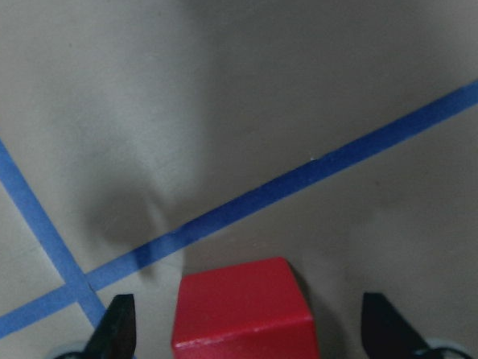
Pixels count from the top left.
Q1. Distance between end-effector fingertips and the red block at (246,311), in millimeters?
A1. 24

